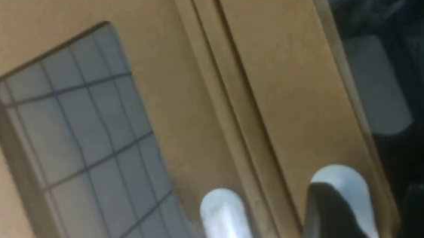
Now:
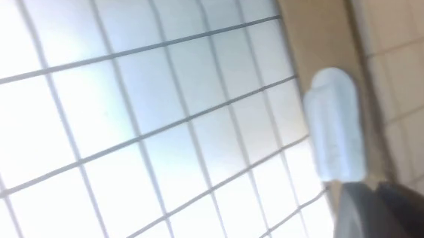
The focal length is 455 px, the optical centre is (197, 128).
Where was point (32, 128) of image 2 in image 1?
out of view
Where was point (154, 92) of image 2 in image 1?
out of view
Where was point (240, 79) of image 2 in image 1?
out of view
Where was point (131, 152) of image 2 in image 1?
out of view
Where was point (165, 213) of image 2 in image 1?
out of view
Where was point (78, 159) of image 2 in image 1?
out of view
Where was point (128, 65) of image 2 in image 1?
out of view
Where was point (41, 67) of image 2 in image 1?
out of view
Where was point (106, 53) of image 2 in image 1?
out of view
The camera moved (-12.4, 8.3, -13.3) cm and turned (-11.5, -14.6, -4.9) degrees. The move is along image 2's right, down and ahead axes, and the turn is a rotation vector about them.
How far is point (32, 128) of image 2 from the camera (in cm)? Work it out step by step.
Match in image 1: out of view, so can't triangulate
Depth ≈ 22.9 cm
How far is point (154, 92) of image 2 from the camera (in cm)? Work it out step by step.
Match in image 1: out of view, so can't triangulate
Depth ≈ 28.1 cm
